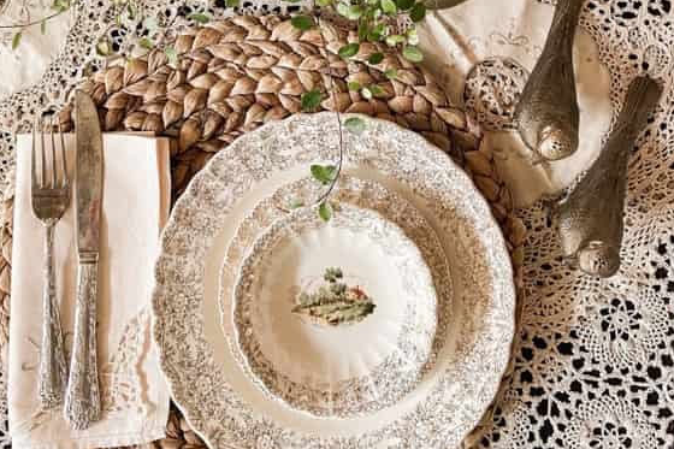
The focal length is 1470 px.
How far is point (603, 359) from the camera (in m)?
0.999
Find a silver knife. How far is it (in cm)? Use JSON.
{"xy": [86, 267], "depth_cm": 97.5}
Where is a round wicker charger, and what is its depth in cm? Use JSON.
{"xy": [202, 125], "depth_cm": 100.3}
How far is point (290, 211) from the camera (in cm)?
96.5
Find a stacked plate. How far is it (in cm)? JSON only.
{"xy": [333, 305], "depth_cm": 97.2}
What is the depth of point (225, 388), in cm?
96.2
